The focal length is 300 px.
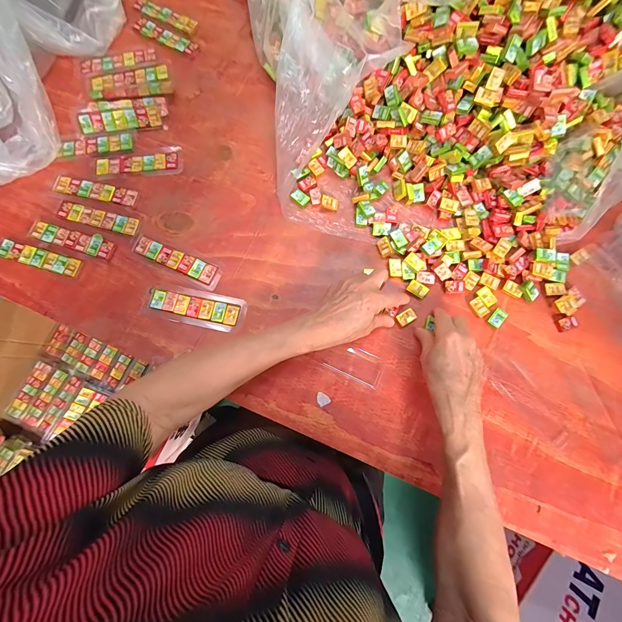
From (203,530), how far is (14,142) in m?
0.563

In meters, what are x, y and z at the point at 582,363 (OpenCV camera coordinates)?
(0.354, 0.068, 0.397)

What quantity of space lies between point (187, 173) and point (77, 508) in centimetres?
42.4

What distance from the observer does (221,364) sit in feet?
1.053

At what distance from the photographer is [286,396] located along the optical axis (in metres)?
0.392

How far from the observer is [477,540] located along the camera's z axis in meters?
0.281

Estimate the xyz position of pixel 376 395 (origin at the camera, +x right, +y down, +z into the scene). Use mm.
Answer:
(84, 109, 390)

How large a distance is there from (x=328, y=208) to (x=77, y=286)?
368 millimetres

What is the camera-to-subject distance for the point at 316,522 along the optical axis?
11.94 inches

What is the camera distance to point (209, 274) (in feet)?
1.376

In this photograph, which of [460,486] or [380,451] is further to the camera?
[380,451]

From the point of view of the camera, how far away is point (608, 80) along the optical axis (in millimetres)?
397

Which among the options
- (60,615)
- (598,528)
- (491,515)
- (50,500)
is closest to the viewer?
(60,615)

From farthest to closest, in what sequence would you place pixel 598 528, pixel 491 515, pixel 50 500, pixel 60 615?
1. pixel 598 528
2. pixel 491 515
3. pixel 50 500
4. pixel 60 615

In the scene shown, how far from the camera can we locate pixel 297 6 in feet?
1.299

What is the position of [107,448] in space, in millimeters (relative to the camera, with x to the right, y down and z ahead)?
(-157, 106, 233)

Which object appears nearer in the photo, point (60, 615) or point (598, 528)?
point (60, 615)

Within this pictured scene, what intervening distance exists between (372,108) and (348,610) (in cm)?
55.9

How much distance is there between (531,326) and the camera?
408 millimetres

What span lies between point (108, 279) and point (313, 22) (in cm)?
45.4

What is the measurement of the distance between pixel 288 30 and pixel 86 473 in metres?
0.540

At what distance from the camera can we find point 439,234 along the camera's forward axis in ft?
1.376
